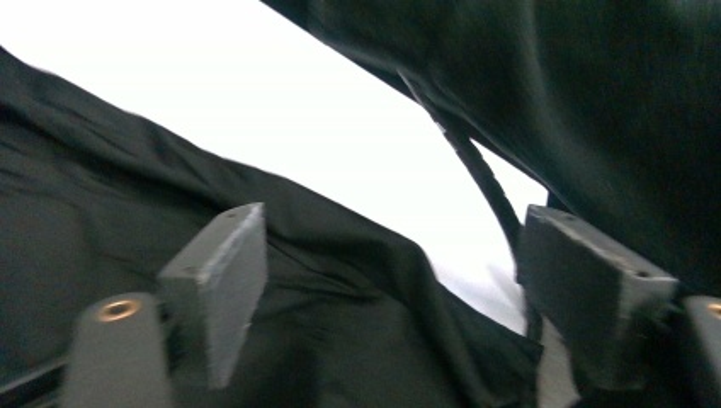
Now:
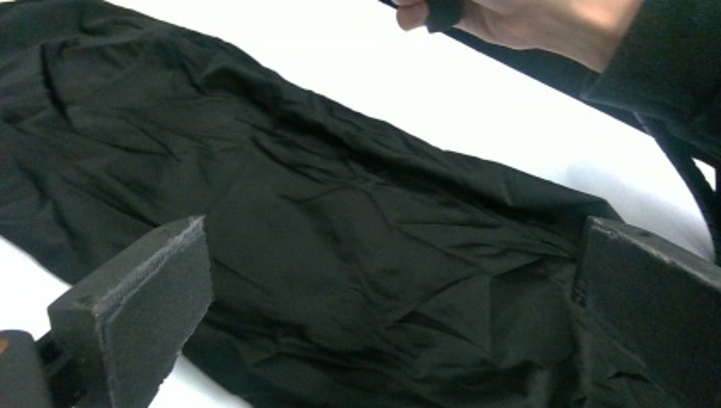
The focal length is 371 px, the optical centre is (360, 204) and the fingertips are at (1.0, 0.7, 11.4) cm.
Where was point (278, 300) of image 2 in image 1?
out of view
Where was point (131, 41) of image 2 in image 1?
out of view
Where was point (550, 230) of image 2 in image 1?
[344, 261]
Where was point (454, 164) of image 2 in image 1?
[219, 177]
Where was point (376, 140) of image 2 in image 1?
[108, 138]
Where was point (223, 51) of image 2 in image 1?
out of view
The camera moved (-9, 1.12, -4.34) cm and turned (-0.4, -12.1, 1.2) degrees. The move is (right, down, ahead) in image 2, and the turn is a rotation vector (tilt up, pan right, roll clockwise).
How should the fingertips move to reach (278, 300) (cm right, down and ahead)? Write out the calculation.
In image 1: out of view, so can't triangulate
Depth by eye ≈ 16.9 cm
Right of the camera = (x − centre x) × depth ÷ focal length = (278 − 360) × 16.9 ÷ 371 = -3.7 cm
Down from the camera = (y − centre y) × depth ÷ focal length = (300 − 204) × 16.9 ÷ 371 = 4.4 cm
Offset = (right, down, depth) − fingertips = (-3.7, 4.4, 16.9) − (1.0, 0.7, 11.4) = (-4.7, 3.7, 5.5) cm
Between the fingers? no
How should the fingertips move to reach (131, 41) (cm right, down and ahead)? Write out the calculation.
In image 1: out of view, so can't triangulate
Depth by eye ≈ 23.4 cm
Right of the camera ≈ -14.6 cm
Down from the camera ≈ -10.4 cm
Offset = (right, down, depth) − fingertips = (-14.6, -10.4, 23.4) − (1.0, 0.7, 11.4) = (-15.6, -11.1, 12.0) cm
Between the fingers? no
